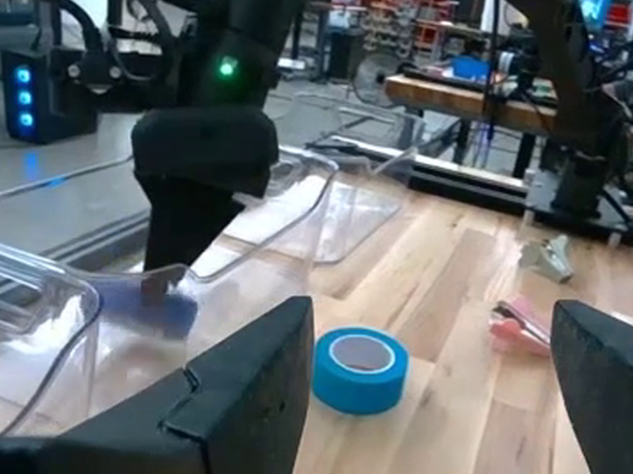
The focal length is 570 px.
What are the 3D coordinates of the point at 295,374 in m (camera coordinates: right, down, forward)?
(-0.003, 0.022, 0.092)

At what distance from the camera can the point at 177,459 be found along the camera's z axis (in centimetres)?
5.5

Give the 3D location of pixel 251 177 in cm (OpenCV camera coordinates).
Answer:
(-3.1, -2.9, 28.3)

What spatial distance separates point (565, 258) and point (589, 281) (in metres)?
0.040

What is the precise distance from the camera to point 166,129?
10.55 inches

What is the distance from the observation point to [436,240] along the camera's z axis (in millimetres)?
619

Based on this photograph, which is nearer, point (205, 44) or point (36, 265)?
point (36, 265)

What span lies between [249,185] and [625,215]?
601 millimetres

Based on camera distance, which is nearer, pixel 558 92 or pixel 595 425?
pixel 595 425

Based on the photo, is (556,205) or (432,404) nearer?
(432,404)

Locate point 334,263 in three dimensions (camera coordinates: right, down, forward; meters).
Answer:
(0.018, 0.025, 0.541)

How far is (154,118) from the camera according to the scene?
0.880 ft

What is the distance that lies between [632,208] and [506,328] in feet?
1.369

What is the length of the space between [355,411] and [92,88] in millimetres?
234

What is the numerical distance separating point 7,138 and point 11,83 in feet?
1.046

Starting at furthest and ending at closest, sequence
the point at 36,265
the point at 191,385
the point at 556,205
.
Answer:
the point at 556,205, the point at 36,265, the point at 191,385

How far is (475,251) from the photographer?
60.6 centimetres

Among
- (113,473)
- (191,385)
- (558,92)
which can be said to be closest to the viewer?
(113,473)

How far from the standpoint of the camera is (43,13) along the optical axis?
12.537ft

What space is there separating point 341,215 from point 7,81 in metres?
3.539

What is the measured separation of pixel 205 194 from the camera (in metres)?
0.316

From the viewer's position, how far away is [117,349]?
348mm

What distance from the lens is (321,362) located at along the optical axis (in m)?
0.360
